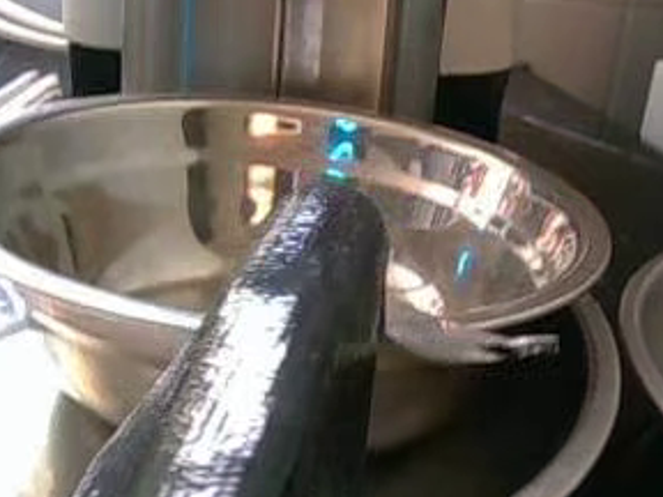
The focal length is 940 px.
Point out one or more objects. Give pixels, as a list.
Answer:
- shiny steel bowl (268,222)

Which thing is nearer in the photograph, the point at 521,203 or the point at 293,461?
the point at 293,461

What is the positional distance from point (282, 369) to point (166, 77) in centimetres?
26.2

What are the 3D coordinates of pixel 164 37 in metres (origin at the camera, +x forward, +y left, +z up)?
(0.311, 0.055, 0.071)

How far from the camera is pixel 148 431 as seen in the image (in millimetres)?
64

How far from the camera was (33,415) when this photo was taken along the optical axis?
8.25 inches

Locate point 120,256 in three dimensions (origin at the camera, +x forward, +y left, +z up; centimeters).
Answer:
(23.5, 5.2, -0.2)

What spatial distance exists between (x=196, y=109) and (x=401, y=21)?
0.08 meters

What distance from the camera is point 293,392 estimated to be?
6.5 centimetres

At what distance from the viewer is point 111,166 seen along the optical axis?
0.799ft

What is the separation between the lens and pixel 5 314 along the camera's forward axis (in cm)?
24.0

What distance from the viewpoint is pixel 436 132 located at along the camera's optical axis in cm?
26.2

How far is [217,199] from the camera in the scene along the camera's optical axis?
254 millimetres

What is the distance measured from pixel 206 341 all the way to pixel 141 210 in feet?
0.59

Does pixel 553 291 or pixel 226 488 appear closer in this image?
pixel 226 488

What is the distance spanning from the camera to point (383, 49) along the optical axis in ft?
1.01

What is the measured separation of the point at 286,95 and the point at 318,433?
253 millimetres

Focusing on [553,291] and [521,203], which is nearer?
[553,291]
